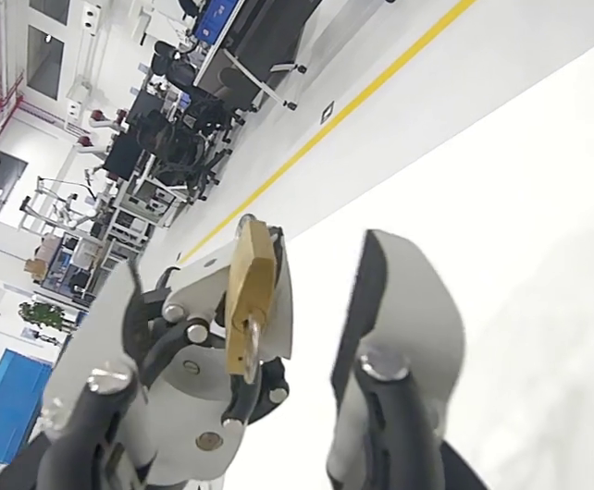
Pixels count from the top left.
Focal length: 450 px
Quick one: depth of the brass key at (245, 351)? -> Looks like 0.170 meters.
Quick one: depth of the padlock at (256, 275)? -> Looks like 0.167 meters.
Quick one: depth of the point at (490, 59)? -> Looks like 1.806 meters.
